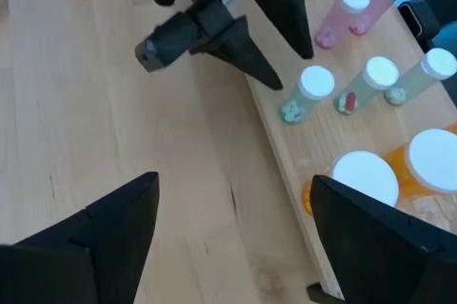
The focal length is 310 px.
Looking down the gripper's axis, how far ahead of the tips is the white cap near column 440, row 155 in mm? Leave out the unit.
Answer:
101
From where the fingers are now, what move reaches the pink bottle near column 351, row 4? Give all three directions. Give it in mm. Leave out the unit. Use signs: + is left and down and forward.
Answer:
[-113, -71, 193]
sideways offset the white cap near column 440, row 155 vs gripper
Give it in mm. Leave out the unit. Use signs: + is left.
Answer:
-152
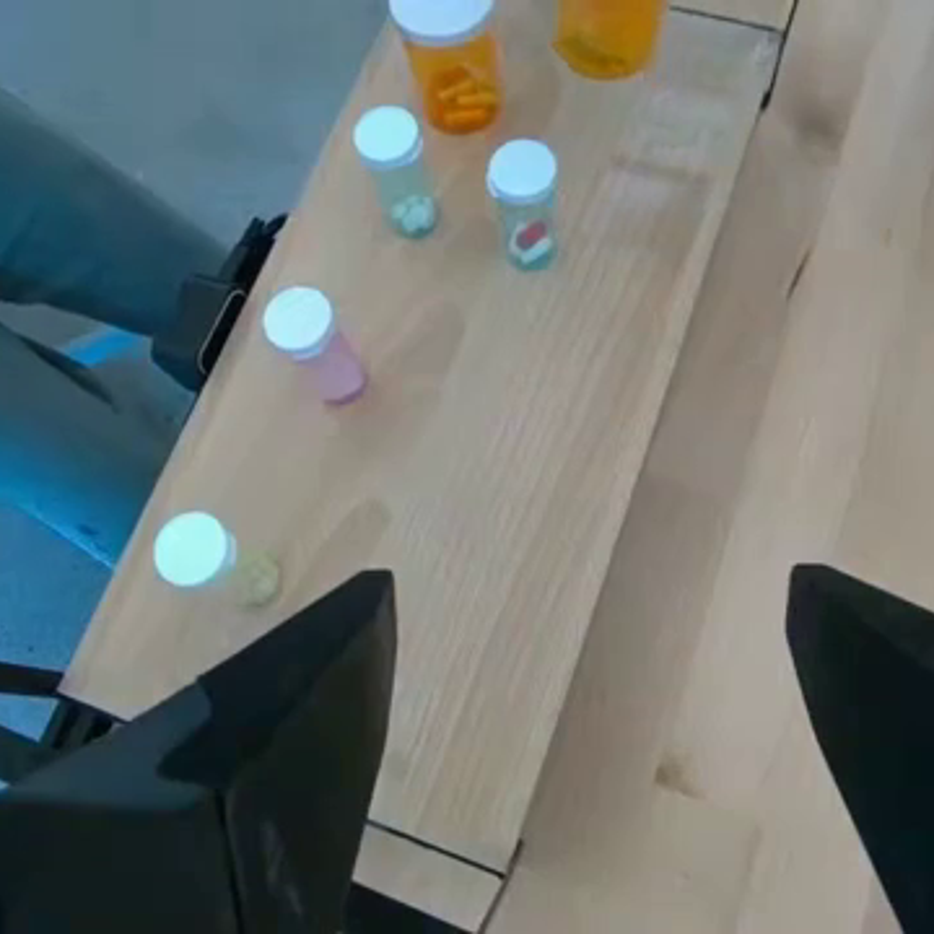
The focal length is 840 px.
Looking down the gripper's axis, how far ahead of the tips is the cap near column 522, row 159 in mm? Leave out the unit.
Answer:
255
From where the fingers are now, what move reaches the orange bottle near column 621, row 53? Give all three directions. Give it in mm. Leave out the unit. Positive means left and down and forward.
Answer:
[-24, -89, 253]
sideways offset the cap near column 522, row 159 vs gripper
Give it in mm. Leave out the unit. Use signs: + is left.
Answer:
14
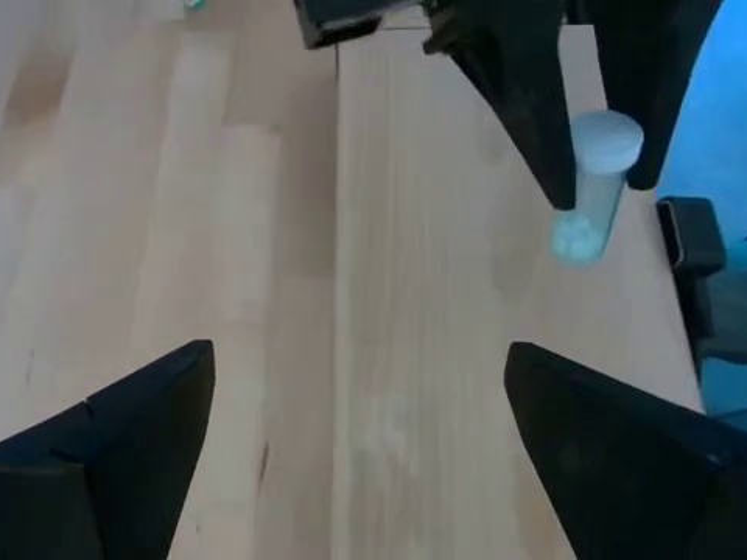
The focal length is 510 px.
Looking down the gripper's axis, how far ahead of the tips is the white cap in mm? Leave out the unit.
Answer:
84
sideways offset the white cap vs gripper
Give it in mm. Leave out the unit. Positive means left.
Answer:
-91
